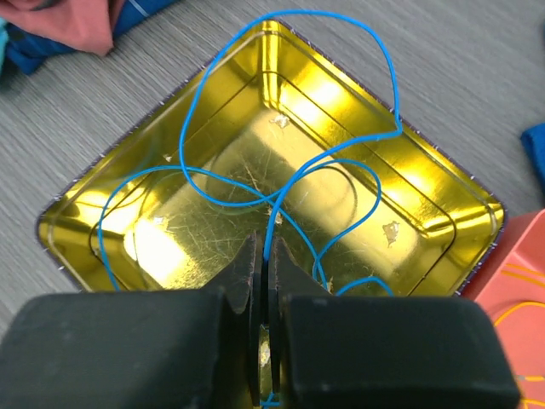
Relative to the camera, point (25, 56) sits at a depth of 22.1 centimeters.
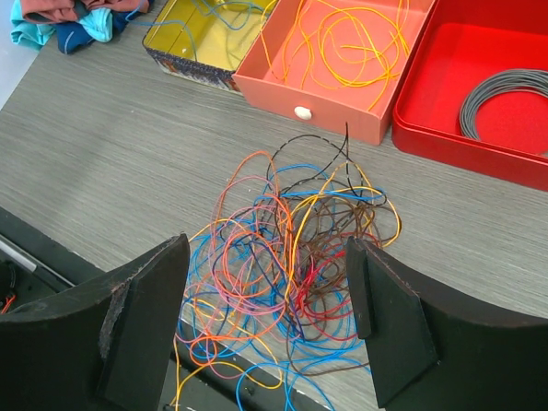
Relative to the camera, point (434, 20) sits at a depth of 41.3 centimeters.
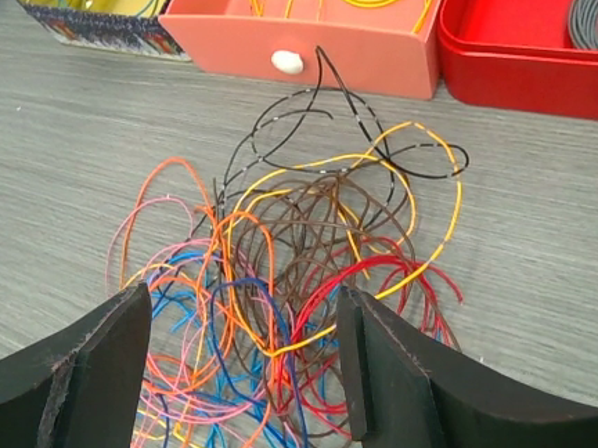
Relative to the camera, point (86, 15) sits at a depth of 41.8 centimeters.
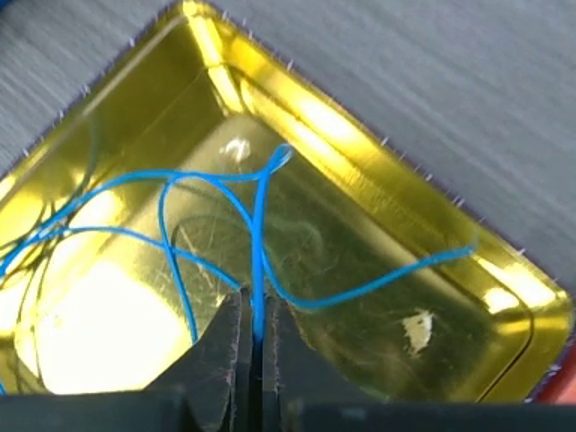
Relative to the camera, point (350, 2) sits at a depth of 25.5 centimeters.
